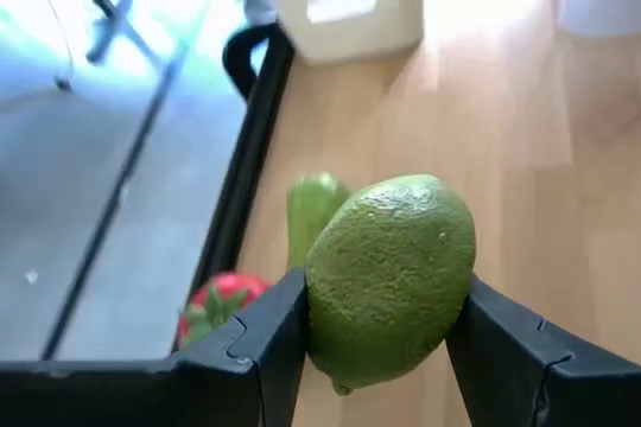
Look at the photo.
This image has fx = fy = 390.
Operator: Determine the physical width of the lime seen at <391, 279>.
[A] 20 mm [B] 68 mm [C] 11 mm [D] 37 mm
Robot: D
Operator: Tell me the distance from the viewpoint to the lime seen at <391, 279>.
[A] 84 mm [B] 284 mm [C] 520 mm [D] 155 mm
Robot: A
